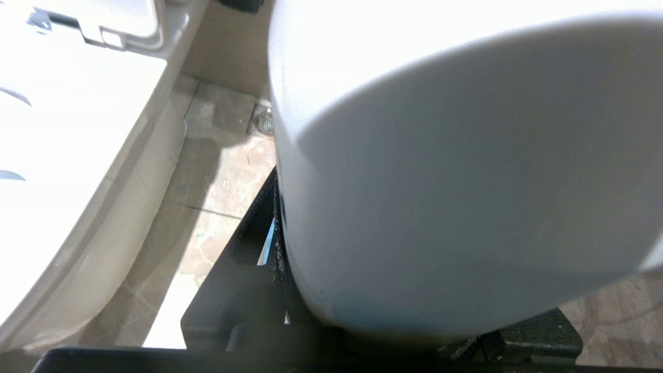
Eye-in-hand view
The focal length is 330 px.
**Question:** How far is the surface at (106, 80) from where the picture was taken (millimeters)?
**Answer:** That's 381 millimeters.

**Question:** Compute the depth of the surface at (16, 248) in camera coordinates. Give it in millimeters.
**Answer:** 294 millimeters or so.

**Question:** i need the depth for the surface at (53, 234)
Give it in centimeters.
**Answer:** It's about 31 centimeters away.

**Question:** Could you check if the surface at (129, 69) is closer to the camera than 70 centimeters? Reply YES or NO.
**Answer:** YES

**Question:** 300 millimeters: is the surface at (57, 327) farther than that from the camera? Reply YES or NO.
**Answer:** YES

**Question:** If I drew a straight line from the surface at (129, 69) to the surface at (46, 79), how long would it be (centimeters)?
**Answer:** 8 centimeters or so.

